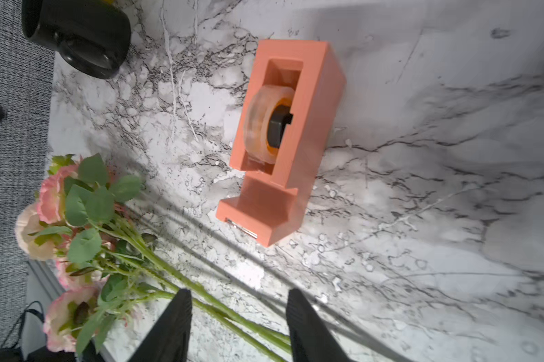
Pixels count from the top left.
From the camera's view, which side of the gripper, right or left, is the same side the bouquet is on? left
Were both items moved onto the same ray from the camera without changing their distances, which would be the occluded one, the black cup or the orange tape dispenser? the black cup
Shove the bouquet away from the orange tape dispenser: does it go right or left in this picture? left
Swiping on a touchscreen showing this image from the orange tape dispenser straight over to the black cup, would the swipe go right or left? left
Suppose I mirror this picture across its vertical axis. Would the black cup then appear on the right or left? right
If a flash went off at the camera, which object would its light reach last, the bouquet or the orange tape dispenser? the bouquet
